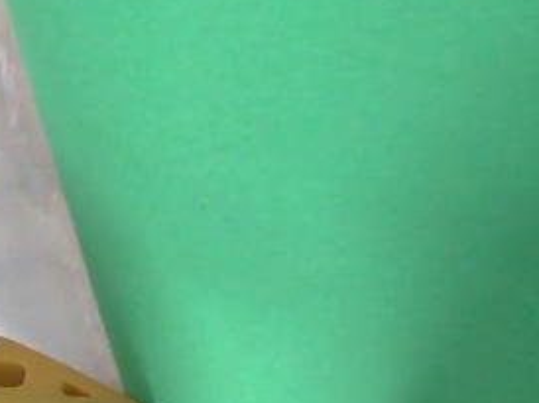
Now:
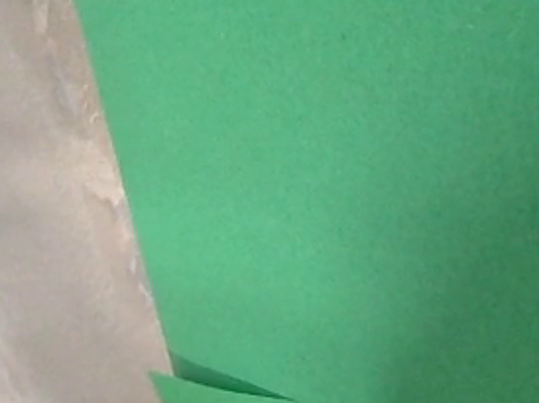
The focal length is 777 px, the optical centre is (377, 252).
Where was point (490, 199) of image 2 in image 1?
[325, 274]
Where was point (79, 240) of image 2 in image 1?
[45, 299]
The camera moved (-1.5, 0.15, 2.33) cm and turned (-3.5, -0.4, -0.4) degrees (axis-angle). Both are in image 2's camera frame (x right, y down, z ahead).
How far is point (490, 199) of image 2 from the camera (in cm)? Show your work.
In image 1: (325, 274)
Lens distortion: small
Without the rotation = (325, 274) rotated by (3.5, 0.4, 0.4) degrees = (330, 226)
Shift in x = 330 - 490 = -160 px
Pixels from centre = 330 - 377 = -47 px
Depth = (focal length · move right - pixels from centre · move ahead) / shift = (777 · (-1.5) - (-47) · 2.33) / (-160) = (-1165.5 - (-109.51)) / (-160) = -1055.99 / (-160) = 6.6 cm
